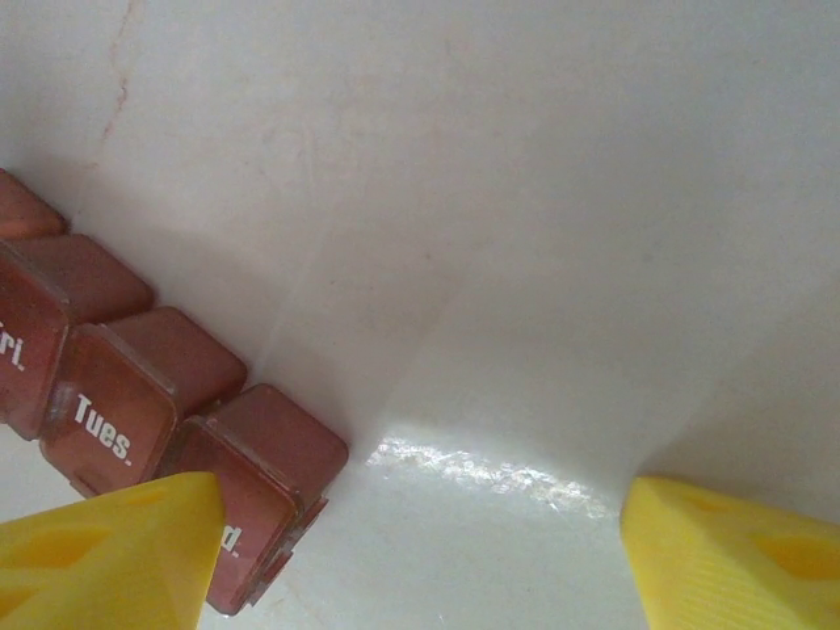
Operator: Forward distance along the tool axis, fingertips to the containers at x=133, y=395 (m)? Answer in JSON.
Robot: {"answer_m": 0.011}
